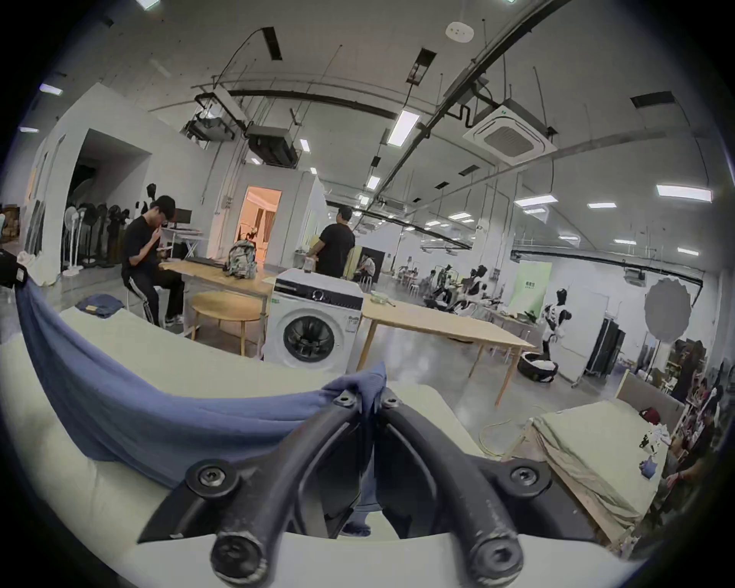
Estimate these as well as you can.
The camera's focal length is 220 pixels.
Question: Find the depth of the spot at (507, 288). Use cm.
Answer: 595.7

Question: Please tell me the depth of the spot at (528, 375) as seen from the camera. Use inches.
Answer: 108.4

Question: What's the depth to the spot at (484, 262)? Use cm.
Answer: 592.5

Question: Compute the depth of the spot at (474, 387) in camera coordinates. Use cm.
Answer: 226.3

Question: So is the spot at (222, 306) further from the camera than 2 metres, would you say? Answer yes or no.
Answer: no

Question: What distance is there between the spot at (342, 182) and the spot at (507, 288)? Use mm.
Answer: 7139

